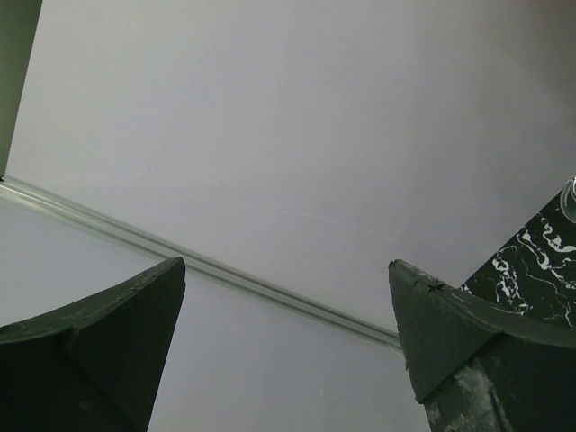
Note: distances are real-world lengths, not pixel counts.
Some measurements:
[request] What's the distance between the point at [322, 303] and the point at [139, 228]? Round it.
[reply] 17 in.
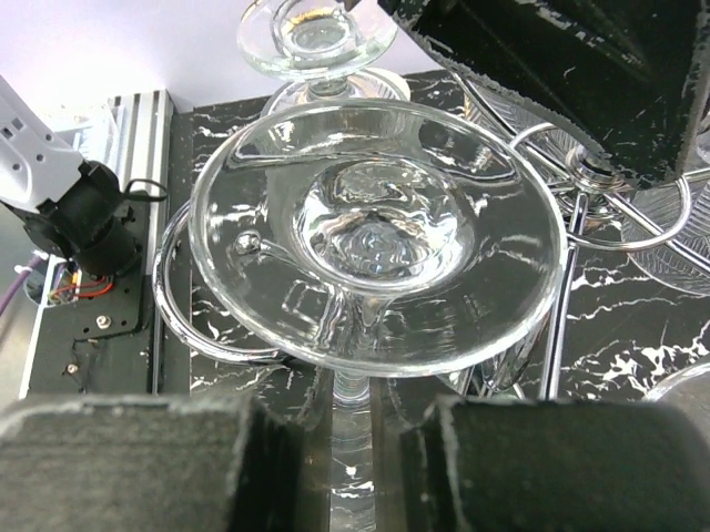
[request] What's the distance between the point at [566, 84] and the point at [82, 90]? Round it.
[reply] 30 in.
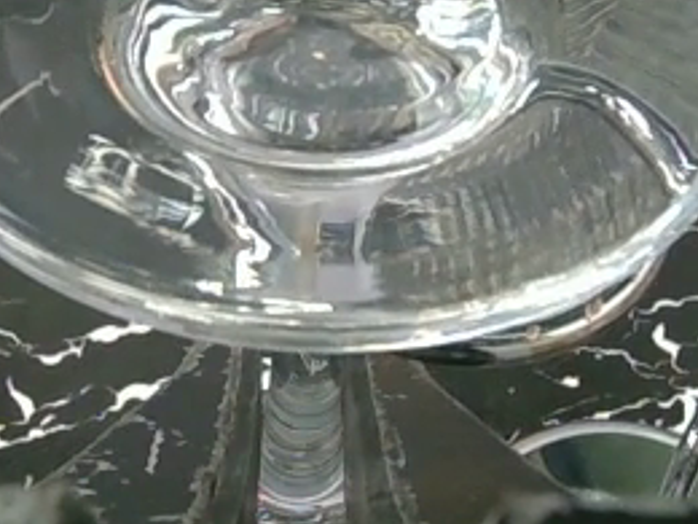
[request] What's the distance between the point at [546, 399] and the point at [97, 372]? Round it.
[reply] 8 in.
